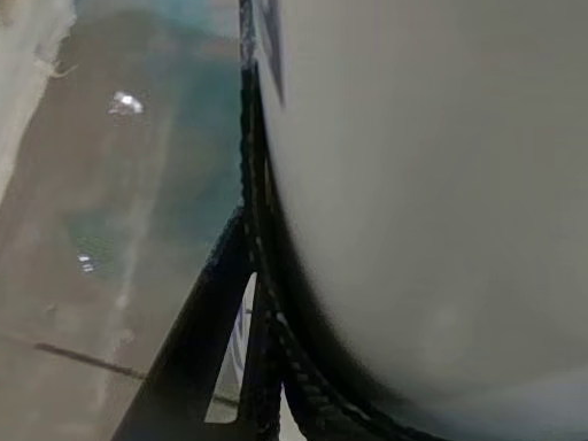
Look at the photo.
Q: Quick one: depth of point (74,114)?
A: 256 mm.
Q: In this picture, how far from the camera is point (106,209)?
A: 250 mm.
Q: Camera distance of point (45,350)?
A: 240 mm.
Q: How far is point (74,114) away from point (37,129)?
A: 13 mm.
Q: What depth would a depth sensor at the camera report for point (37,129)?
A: 255 mm.
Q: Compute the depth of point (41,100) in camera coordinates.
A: 257 mm.
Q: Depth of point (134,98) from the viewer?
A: 258 mm.
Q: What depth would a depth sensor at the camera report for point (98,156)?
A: 254 mm.
